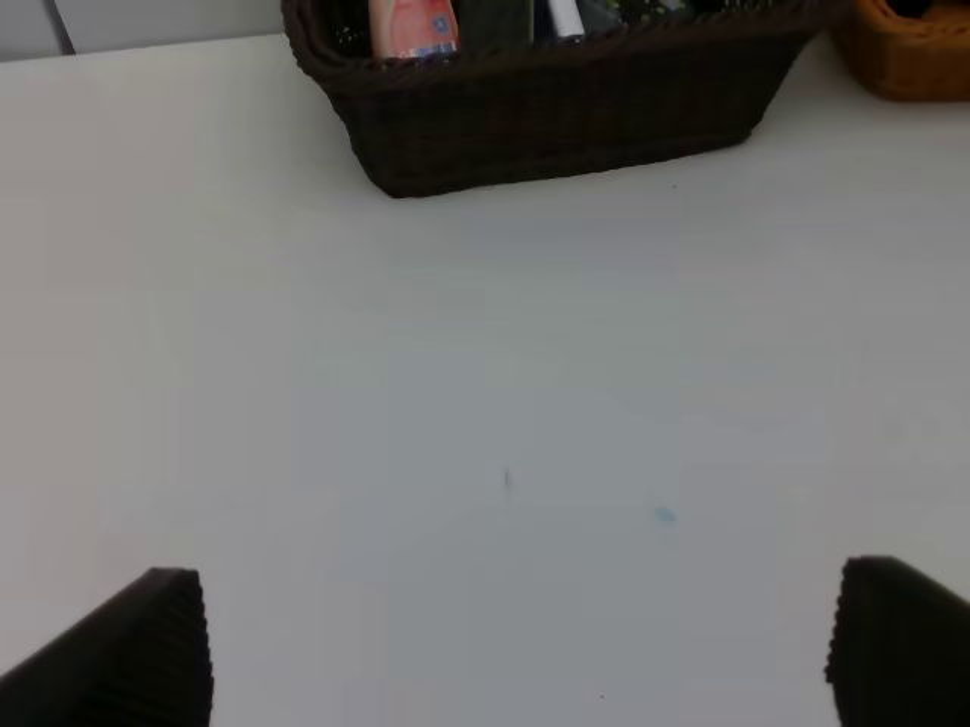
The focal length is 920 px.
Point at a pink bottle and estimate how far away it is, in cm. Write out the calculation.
Pixel: (409, 29)
Endpoints: (372, 29), (456, 29)
Size in pixels = 456 − 372 = 84 px
Physical size ≈ 4.5 cm
Depth = focal length × physical size ÷ size in pixels = 920 × 4.5 ÷ 84 = 49.3 cm
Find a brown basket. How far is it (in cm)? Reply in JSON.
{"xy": [641, 94], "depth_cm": 46.6}
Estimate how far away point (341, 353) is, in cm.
43.7
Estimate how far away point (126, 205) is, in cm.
49.6
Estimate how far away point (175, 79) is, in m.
0.558
